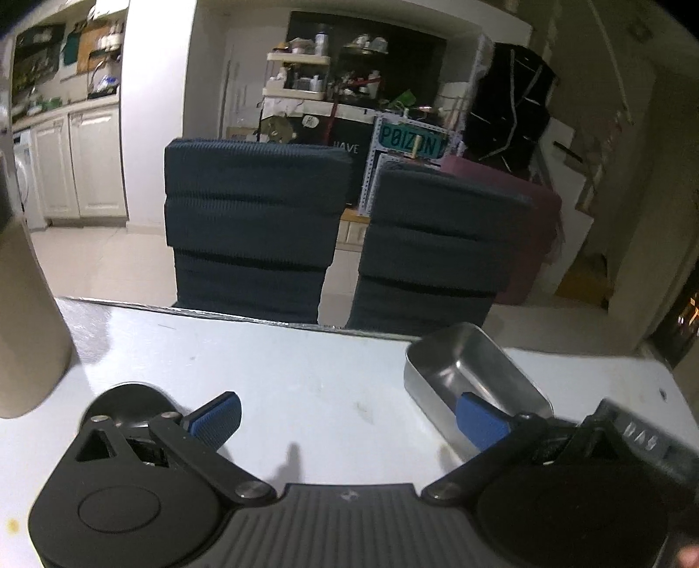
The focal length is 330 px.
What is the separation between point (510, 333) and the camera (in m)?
1.56

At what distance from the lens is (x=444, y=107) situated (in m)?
1.39

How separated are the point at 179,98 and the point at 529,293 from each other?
7.598 ft

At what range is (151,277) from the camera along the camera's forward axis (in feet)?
4.43

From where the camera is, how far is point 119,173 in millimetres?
1369

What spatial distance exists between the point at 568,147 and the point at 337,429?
6.120ft

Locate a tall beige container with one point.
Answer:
[26, 323]

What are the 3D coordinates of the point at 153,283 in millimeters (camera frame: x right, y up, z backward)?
(-956, 184, -1321)

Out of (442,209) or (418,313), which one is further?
(418,313)

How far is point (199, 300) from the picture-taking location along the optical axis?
0.72 meters

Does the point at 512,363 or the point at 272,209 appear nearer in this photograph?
the point at 512,363

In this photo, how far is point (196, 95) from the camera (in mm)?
1236

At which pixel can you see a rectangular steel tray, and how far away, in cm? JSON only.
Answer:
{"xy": [474, 378], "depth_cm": 31.6}

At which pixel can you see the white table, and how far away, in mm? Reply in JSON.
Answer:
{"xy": [306, 376], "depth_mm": 288}

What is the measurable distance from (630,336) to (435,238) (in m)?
2.15

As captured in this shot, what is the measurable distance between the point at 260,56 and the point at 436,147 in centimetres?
114.4

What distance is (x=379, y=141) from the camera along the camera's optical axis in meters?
1.39

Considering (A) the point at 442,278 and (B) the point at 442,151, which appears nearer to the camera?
(A) the point at 442,278

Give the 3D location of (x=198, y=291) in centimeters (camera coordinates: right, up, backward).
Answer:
(-36.7, 7.2, -70.2)

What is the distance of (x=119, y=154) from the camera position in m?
1.29
